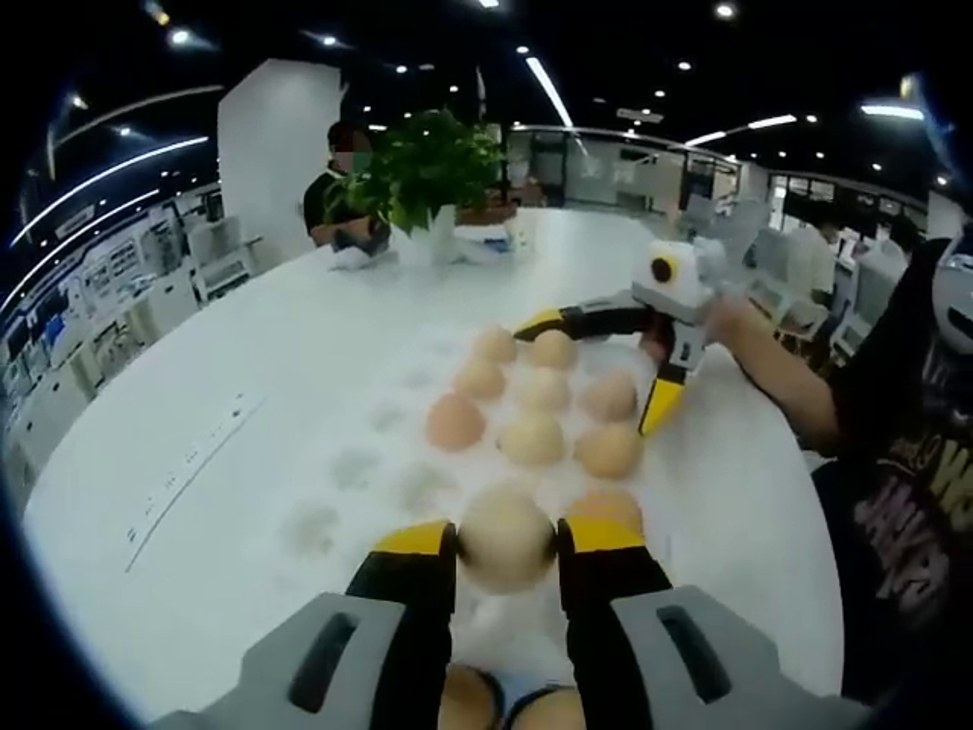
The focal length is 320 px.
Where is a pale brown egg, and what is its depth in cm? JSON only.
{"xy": [552, 350], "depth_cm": 27.8}
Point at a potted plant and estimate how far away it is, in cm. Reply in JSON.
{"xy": [434, 168], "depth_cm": 49.6}
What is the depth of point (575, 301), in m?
0.486
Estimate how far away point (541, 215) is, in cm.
136.9
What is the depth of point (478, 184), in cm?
58.0
